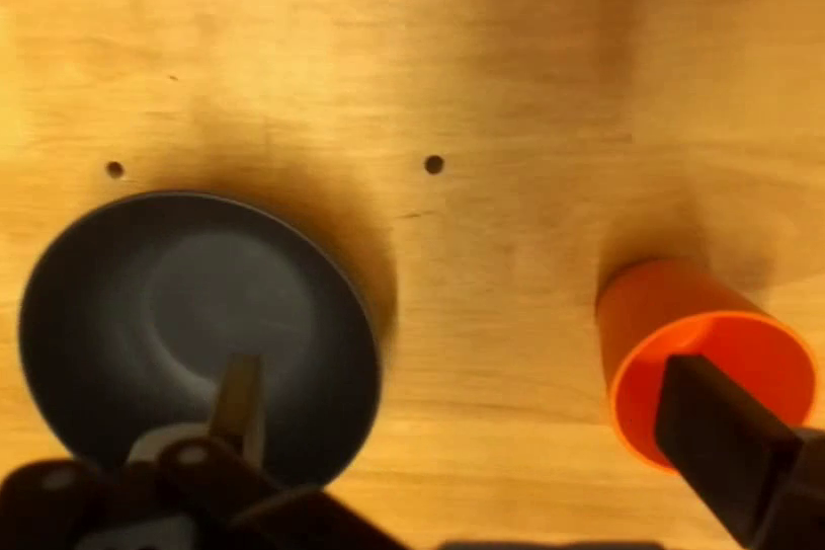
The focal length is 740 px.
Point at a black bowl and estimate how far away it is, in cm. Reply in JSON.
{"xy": [177, 281], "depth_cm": 39.9}
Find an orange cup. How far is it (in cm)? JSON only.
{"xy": [668, 311], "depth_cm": 29.1}
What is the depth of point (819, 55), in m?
0.314
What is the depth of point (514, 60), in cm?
33.2
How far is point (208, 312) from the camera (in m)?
0.405
